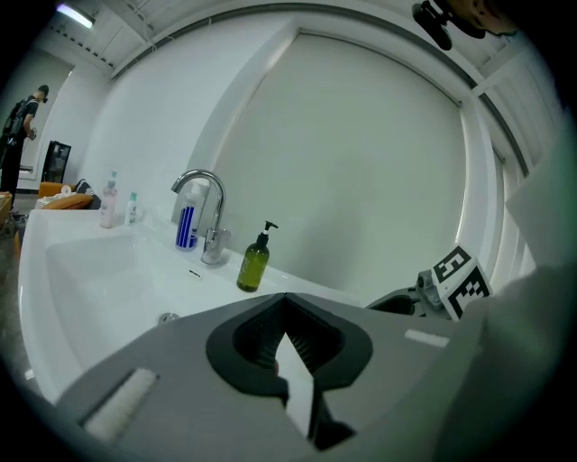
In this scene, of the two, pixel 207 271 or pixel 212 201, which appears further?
pixel 212 201

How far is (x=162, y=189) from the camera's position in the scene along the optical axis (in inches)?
18.13

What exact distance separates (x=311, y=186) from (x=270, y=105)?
494 mm

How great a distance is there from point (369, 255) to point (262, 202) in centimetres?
55.6

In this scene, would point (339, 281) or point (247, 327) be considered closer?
point (247, 327)

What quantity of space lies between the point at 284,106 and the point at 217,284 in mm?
826

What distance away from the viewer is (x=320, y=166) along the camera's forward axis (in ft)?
1.861

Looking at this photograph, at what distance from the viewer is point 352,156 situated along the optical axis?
55.2 cm

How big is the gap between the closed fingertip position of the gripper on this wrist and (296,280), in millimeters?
326

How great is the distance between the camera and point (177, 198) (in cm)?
46.4

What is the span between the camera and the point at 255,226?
0.607 metres

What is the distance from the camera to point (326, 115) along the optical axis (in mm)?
544

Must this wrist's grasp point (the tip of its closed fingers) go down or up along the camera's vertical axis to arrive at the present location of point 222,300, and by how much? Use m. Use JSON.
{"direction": "down", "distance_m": 0.140}

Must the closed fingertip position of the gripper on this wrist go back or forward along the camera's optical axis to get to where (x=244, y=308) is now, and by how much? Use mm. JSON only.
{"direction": "back", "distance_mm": 32}

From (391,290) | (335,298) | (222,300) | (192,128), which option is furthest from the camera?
(391,290)

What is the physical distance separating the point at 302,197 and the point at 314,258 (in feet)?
0.917

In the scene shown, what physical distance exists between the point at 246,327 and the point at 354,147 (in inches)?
29.05

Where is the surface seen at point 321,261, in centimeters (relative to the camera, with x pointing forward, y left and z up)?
(60.0, -16.2, -14.9)

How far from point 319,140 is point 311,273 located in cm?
62.2

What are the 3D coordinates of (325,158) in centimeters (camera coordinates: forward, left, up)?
(56.3, -18.1, 31.7)

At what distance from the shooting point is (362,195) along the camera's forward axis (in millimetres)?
563

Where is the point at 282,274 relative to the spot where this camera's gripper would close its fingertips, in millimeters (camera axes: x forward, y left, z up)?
(307, 18, -93)

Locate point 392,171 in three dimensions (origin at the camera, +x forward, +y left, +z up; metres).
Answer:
(0.542, -0.526, 0.279)

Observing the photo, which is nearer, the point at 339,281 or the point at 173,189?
the point at 173,189

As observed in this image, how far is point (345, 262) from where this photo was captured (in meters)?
0.592

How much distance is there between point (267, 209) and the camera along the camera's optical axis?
1.964 feet

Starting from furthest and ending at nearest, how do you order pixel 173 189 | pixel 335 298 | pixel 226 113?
pixel 226 113
pixel 335 298
pixel 173 189
